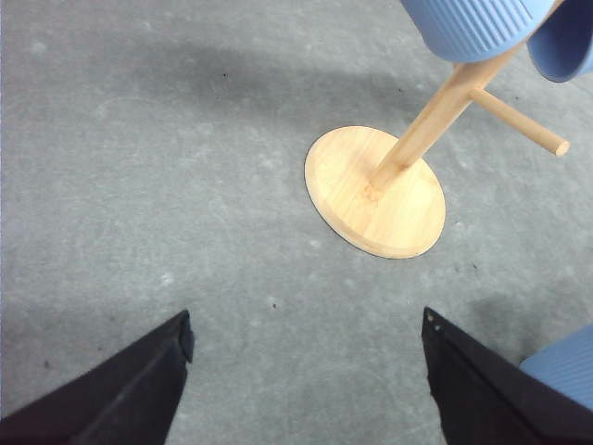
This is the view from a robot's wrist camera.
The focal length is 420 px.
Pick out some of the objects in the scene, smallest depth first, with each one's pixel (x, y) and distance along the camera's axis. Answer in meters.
- blue mug: [456, 31], 0.236 m
- wooden mug rack: [375, 188], 0.408 m

